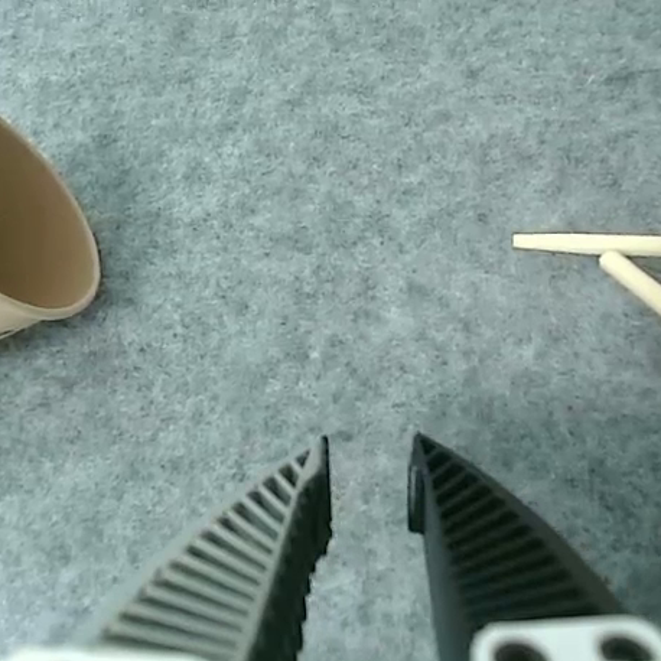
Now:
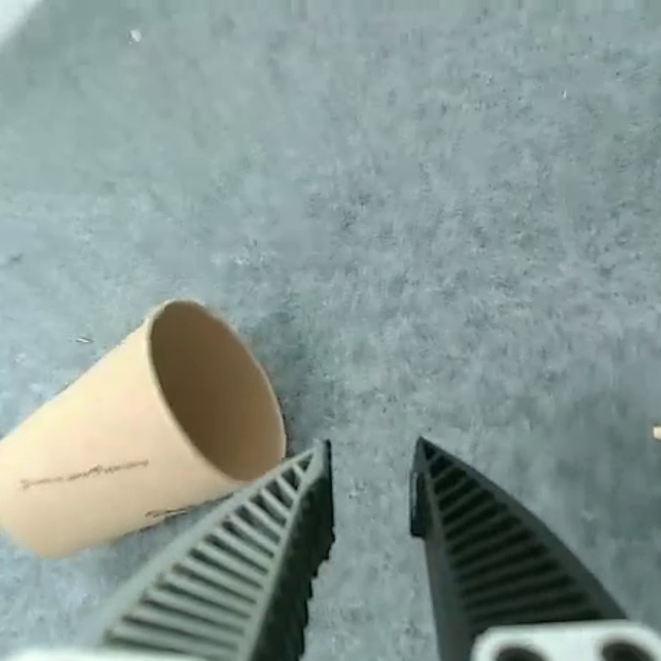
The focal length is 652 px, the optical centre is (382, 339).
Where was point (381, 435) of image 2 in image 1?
[213, 263]
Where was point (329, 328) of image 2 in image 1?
[158, 149]
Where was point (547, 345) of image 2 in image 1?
[403, 155]
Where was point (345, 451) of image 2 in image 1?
[173, 286]
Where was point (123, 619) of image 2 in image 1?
on the gripper
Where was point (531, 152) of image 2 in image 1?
out of view
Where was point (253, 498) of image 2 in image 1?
on the gripper
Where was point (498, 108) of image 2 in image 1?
out of view
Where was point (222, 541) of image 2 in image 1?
on the gripper
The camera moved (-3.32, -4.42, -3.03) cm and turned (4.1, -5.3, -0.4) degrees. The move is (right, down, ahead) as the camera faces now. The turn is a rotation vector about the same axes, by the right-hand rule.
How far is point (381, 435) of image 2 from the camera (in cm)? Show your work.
In image 1: (213, 263)
Lens distortion: small
Corrected for the turn = (213, 263) rotated by (-4.1, 5.3, 0.4) degrees = (277, 310)
Shift in y = 310 - 435 = -125 px
Pixels from centre = 310 - 339 = -29 px
Depth = (focal length * move down - pixels from centre * move ahead) / shift = (652 * (-4.42) - (-29) * (-3.03)) / (-125) = (-2881.84 - 87.87) / (-125) = -2969.71 / (-125) = 23.8 cm
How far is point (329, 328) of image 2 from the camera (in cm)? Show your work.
In image 1: (158, 149)
Lens distortion: small
Corrected for the turn = (158, 149) rotated by (-4.1, 5.3, 0.4) degrees = (228, 202)
Shift in y = 202 - 328 = -126 px
Pixels from centre = 202 - 339 = -137 px
Depth = (focal length * move down - pixels from centre * move ahead) / shift = (652 * (-4.42) - (-137) * (-3.03)) / (-126) = (-2881.84 - 415.11) / (-126) = -3296.95 / (-126) = 26.2 cm
